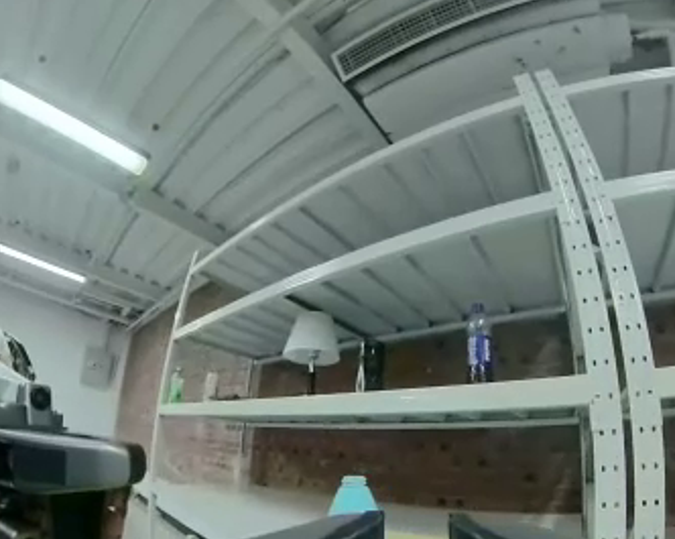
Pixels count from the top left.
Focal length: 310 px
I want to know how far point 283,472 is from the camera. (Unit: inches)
Approximately 60.8 in.

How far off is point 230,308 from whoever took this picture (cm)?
Roughly 131.6 cm from the viewpoint.

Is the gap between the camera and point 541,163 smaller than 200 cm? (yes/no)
yes

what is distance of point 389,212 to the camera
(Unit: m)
The depth is 1.331 m.

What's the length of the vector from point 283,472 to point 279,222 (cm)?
135.1 cm

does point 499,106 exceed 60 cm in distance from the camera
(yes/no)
yes

